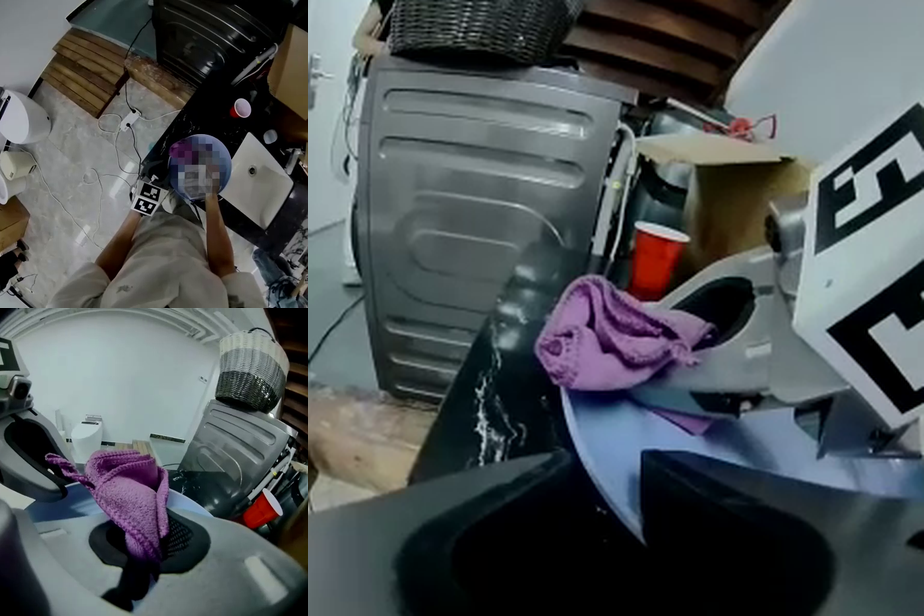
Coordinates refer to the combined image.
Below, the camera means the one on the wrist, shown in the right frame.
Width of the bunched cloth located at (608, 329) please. About 6.1 cm
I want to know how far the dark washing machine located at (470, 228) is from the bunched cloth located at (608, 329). About 55.6 cm
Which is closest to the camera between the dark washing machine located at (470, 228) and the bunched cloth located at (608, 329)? The bunched cloth
